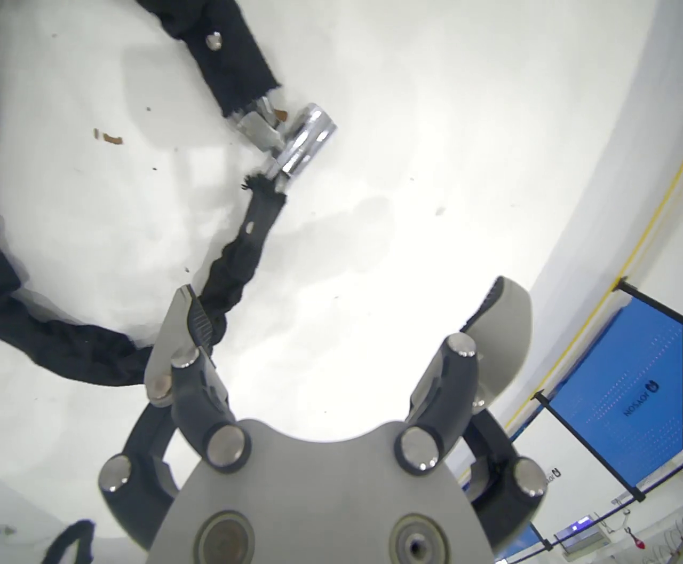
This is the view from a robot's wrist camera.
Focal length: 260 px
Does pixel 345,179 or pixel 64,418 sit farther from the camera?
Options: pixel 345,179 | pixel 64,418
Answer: pixel 64,418
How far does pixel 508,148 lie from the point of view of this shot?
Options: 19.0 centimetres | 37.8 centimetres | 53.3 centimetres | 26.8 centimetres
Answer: 19.0 centimetres
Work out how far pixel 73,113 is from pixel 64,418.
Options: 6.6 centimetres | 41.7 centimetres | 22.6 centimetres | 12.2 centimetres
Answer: 22.6 centimetres
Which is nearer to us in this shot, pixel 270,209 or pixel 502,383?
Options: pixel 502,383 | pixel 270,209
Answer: pixel 502,383
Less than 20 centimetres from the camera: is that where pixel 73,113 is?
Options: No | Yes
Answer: Yes
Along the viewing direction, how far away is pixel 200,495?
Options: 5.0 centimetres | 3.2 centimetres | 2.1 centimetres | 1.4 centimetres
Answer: 5.0 centimetres
